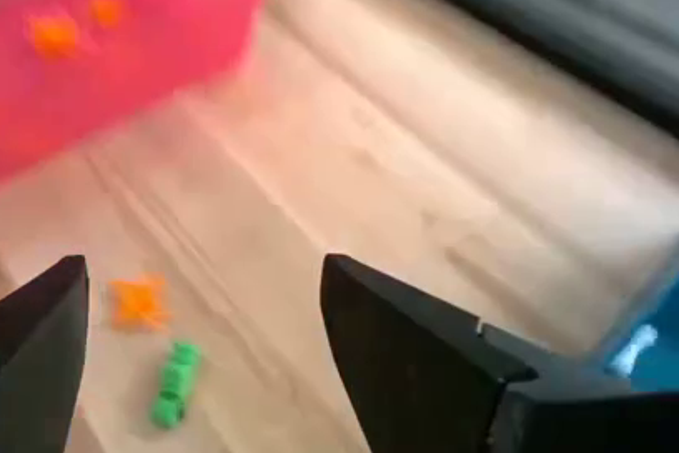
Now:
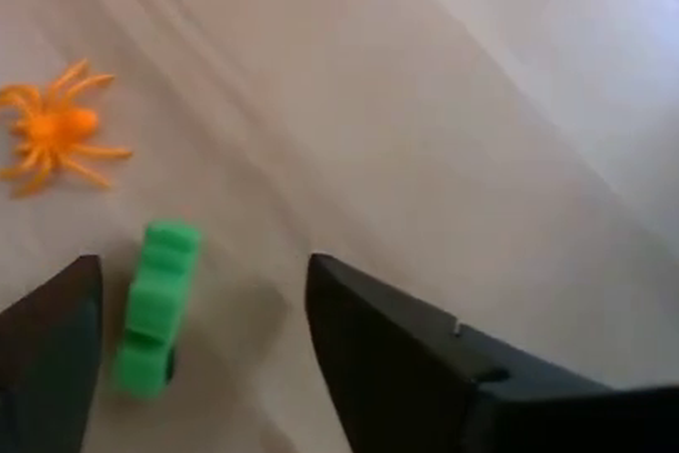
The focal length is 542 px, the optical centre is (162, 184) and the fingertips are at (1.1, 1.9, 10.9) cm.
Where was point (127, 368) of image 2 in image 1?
[159, 409]
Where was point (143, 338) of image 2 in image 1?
[168, 393]
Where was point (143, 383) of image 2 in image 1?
[167, 416]
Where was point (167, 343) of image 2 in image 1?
[180, 397]
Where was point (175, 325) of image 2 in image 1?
[184, 390]
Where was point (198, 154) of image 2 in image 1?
[204, 318]
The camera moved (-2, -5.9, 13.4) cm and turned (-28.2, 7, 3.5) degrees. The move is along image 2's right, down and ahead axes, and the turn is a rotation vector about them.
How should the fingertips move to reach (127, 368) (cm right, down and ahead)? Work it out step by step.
Same point in image 1: (159, 409)
Lens distortion: small
Without the rotation = (159, 409) rotated by (28.2, -7, -3.5) degrees = (99, 132)
Parallax in y = 132 - 368 = -236 px
Pixels from centre = 132 - 184 = -52 px
Depth = (focal length * move down - pixels from centre * move ahead) / parallax = (542 * (-5.9) - (-52) * 13.4) / (-236) = (-3197.8 - (-696.8)) / (-236) = -2501 / (-236) = 10.6 cm
Right of the camera = (x - centre x) * depth / focal length = (127 - 162) * 10.6 / 542 = -0.7 cm
Down from the camera = (y - centre y) * depth / focal length = (368 - 184) * 10.6 / 542 = 3.6 cm
From the fingertips = (right, down, depth) - fingertips = (-0.7, 3.6, 10.6) - (1.1, 1.9, 10.9) = (-1.8, 1.7, -0.3) cm
If I closed now, would that point be between the fingertips? maybe
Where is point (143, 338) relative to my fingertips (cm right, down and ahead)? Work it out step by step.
Same point in image 1: (168, 393)
Lens distortion: small
Without the rotation = (168, 393) rotated by (28.2, -7, -3.5) degrees = (106, 118)
Parallax in y = 118 - 338 = -220 px
Pixels from centre = 118 - 184 = -66 px
Depth = (focal length * move down - pixels from centre * move ahead) / parallax = (542 * (-5.9) - (-66) * 13.4) / (-220) = (-3197.8 - (-884.4)) / (-220) = -2313.4 / (-220) = 10.5 cm
Right of the camera = (x - centre x) * depth / focal length = (143 - 162) * 10.5 / 542 = -0.4 cm
Down from the camera = (y - centre y) * depth / focal length = (338 - 184) * 10.5 / 542 = 3.0 cm
From the fingertips = (right, down, depth) - fingertips = (-0.4, 3.0, 10.5) - (1.1, 1.9, 10.9) = (-1.5, 1.1, -0.4) cm
If I closed now, would that point be between the fingertips? yes
